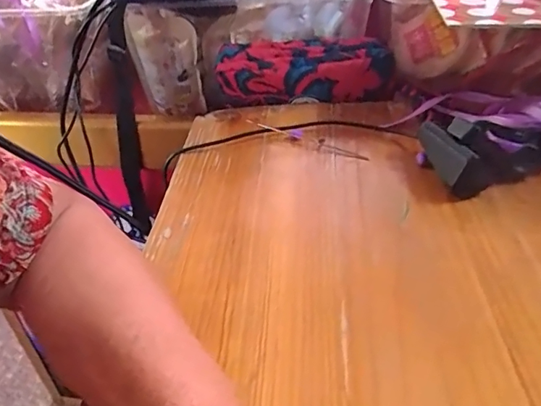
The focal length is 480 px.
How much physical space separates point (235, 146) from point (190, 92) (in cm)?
15.5

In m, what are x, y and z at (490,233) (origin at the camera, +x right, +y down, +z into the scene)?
(0.150, 0.021, 0.333)

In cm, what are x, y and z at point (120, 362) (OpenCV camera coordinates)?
(-6.2, 6.6, 19.5)

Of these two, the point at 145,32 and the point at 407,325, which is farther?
the point at 145,32

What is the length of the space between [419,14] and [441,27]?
31mm

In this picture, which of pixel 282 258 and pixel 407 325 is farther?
pixel 282 258

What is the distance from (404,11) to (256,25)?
163mm

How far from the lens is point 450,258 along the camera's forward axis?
320 mm

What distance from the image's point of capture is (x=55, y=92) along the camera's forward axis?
61.0cm

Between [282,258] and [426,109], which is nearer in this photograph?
[282,258]

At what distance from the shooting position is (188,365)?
0.182m

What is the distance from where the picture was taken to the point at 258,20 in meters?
0.555

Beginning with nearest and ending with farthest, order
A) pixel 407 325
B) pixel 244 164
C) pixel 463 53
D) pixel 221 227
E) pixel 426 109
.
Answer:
pixel 407 325, pixel 221 227, pixel 244 164, pixel 426 109, pixel 463 53

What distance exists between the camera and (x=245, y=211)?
366mm

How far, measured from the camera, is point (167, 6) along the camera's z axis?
1.750 ft

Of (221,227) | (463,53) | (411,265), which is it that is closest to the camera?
(411,265)

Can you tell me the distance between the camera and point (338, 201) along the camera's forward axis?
0.382 meters

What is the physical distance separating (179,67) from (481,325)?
1.424ft

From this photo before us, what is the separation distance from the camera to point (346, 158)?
422 mm

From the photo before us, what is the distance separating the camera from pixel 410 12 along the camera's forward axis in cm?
51.9

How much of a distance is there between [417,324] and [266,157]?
8.07 inches

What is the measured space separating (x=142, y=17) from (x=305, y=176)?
28.3 centimetres

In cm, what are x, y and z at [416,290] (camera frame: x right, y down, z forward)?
(9.1, 5.5, 30.4)
